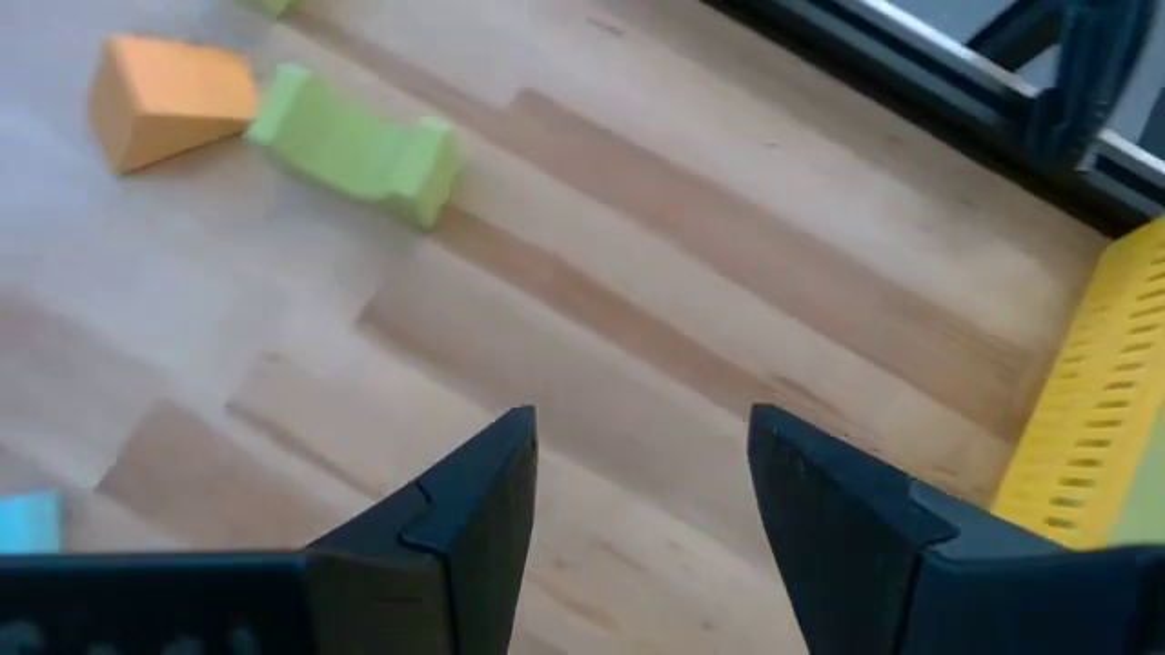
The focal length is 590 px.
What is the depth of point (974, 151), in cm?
23.9
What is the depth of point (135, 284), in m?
0.211
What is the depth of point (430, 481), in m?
0.075
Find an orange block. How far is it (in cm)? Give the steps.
Location: (173, 100)
Edge pixels: (89, 115), (245, 62)
Span in pixels = √((245 - 89)² + (115 - 62)²) = 165 px
True span ≈ 5.8 cm
Depth = focal length · true span / span in pixels = 590 · 5.8 / 165 = 20.7 cm
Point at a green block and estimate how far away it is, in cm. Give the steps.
Location: (355, 148)
Edge pixels: (336, 190), (371, 109)
Span in pixels = √((371 - 336)² + (190 - 109)²) = 88 px
True span ≈ 3.2 cm
Depth = focal length · true span / span in pixels = 590 · 3.2 / 88 = 21.5 cm
